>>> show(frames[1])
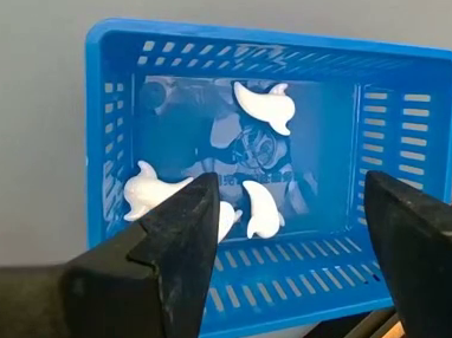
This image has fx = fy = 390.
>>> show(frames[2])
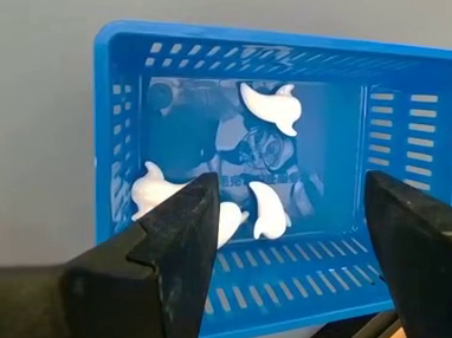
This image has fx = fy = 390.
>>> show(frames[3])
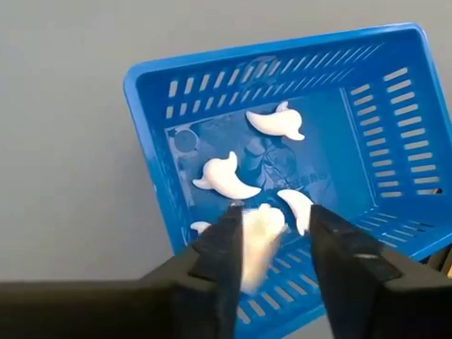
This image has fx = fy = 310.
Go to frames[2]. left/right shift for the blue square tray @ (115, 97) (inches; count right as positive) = -2
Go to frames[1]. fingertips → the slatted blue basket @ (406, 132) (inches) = 4
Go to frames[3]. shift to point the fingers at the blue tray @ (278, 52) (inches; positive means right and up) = +0, +2
